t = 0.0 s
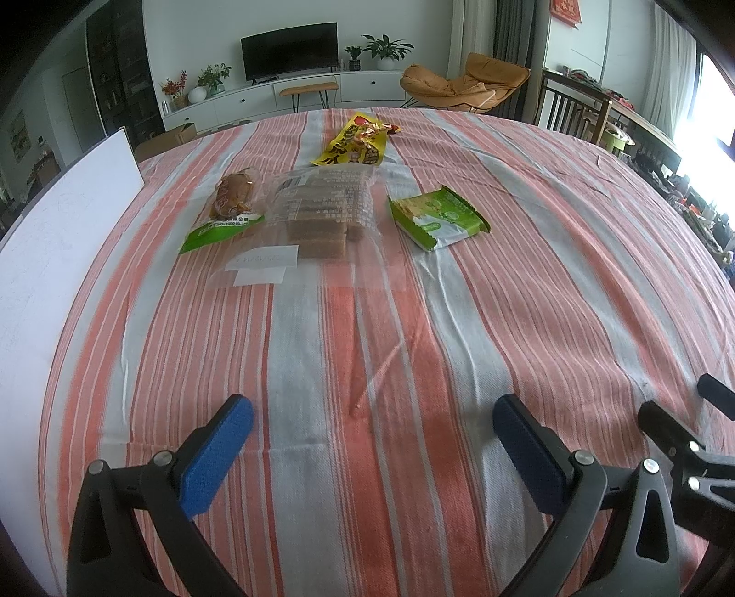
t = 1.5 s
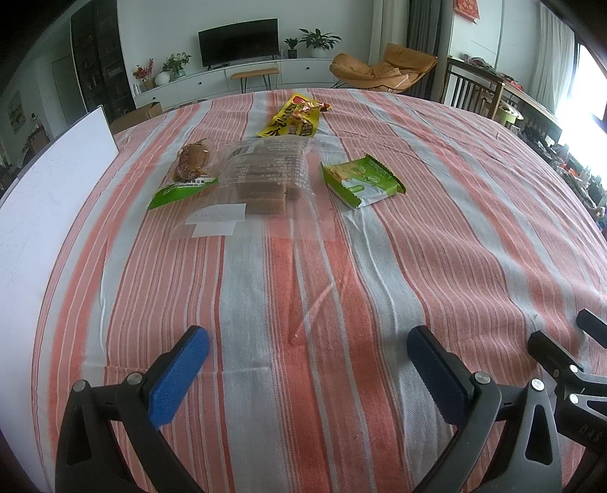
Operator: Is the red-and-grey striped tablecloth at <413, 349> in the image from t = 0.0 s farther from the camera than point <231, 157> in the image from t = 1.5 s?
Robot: No
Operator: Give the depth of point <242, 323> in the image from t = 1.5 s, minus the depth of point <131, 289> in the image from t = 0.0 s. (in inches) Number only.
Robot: -2
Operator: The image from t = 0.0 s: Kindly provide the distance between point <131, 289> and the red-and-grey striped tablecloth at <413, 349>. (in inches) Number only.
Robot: 8
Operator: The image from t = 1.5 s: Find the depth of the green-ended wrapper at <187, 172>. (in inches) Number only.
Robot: 6
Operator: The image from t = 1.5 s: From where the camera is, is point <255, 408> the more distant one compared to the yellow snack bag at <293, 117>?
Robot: No
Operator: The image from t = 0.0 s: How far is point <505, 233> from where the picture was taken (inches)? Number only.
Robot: 6
